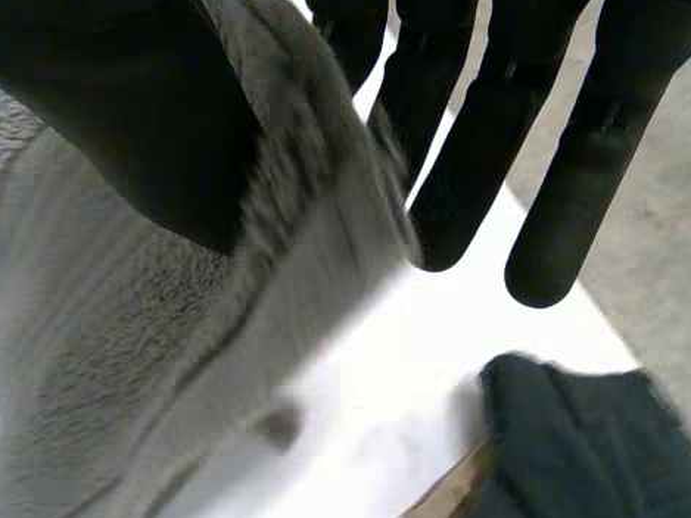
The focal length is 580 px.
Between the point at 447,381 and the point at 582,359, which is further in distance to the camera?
the point at 582,359

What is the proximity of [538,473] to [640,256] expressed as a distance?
390 mm

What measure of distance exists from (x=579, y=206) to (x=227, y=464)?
0.24 meters

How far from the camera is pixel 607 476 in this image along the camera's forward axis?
34.1 cm

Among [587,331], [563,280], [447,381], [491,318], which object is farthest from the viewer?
[587,331]

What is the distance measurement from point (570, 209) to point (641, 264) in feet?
1.93

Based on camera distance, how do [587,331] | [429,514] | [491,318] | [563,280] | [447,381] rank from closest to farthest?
[563,280], [429,514], [447,381], [491,318], [587,331]

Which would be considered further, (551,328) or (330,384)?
(551,328)

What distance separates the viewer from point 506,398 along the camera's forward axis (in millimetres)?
357

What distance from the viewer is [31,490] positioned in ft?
0.76

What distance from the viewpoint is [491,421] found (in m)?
0.36

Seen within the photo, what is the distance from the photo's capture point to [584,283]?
678 mm

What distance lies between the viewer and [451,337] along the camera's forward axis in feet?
1.53

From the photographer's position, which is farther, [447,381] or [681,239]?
[681,239]

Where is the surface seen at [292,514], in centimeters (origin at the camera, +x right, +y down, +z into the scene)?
(-2.9, 13.8, 30.7)

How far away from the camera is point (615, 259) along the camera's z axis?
2.131 ft

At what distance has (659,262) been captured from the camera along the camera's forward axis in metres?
0.62

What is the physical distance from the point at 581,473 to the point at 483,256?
265 mm

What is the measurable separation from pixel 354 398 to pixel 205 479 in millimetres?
114

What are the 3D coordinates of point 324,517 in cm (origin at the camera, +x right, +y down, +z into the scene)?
(-1.1, 14.4, 31.7)

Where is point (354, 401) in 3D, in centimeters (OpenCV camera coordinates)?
(0.6, 9.2, 37.1)

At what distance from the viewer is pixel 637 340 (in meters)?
0.66

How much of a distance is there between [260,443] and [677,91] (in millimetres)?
523
